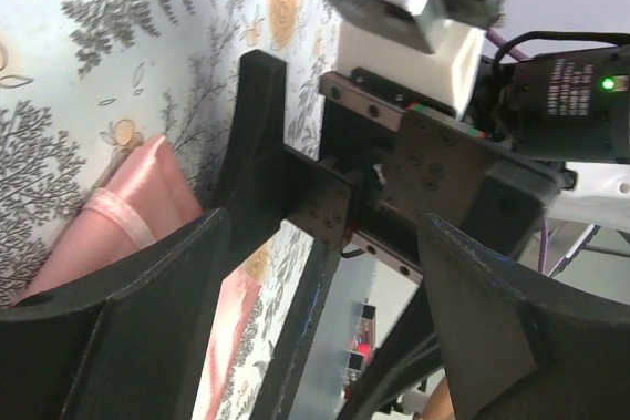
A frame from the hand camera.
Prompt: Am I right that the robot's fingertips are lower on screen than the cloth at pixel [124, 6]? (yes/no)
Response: Yes.

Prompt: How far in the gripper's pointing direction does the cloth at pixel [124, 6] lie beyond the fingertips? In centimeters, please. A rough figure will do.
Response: Around 5 cm forward.

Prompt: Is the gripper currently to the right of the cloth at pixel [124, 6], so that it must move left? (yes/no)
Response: yes

